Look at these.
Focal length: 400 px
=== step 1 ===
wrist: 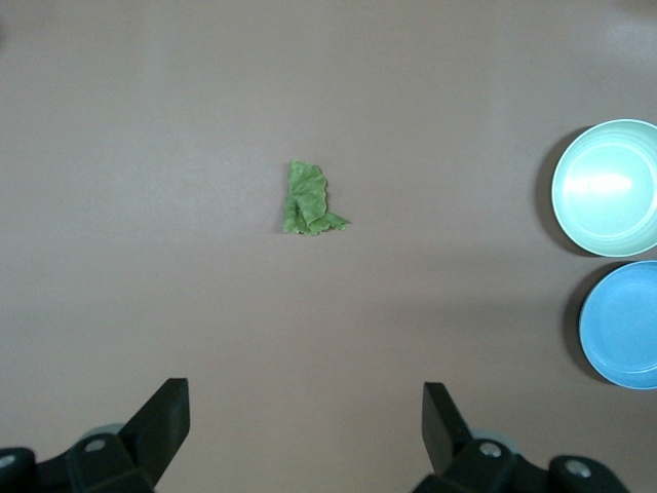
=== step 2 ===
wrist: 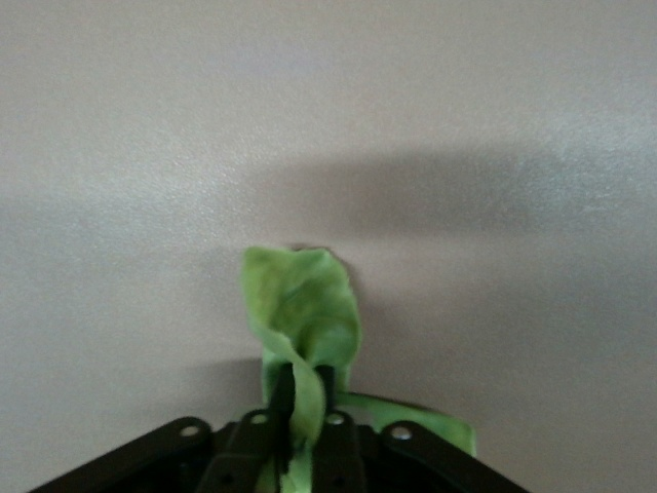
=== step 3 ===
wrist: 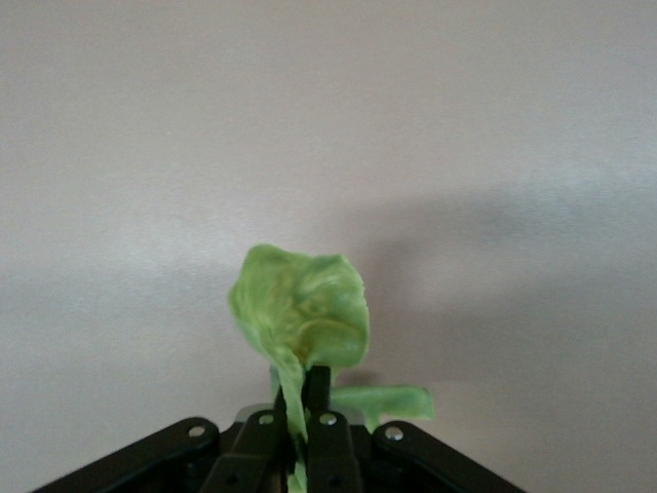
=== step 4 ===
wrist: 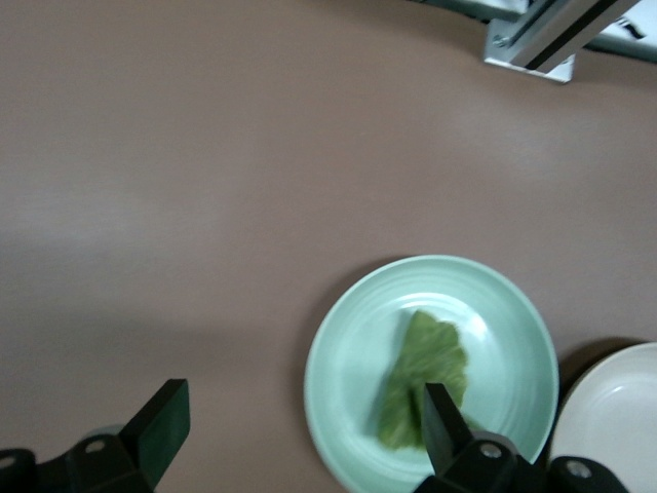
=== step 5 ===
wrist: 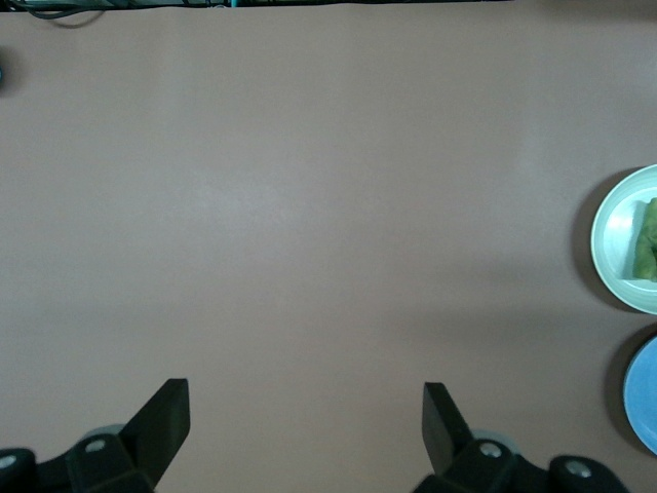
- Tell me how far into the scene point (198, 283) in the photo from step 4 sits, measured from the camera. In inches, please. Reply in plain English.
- 12.3 inches or so.
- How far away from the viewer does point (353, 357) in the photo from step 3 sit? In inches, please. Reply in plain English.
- Roughly 6.1 inches.
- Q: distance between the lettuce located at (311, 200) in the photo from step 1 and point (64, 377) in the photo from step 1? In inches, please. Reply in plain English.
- I get 19.3 inches.
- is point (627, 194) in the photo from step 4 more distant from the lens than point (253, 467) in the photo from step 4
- Yes.
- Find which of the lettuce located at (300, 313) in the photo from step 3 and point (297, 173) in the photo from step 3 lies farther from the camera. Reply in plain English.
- Point (297, 173) in the photo from step 3, it's more distant.
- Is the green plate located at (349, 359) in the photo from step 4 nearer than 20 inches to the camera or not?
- Yes.
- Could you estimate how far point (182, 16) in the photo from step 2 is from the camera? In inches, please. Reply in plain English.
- Approximately 5.6 inches.
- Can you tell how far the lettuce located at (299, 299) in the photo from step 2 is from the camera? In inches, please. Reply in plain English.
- The camera is 5.5 inches from the lettuce located at (299, 299) in the photo from step 2.
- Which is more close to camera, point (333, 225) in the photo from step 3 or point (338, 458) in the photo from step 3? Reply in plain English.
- The closer one is point (338, 458) in the photo from step 3.
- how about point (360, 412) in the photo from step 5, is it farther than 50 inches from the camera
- No.
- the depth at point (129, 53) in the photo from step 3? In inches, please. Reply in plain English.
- That's 8.9 inches.
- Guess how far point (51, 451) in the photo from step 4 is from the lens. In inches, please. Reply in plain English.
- 11.5 inches.
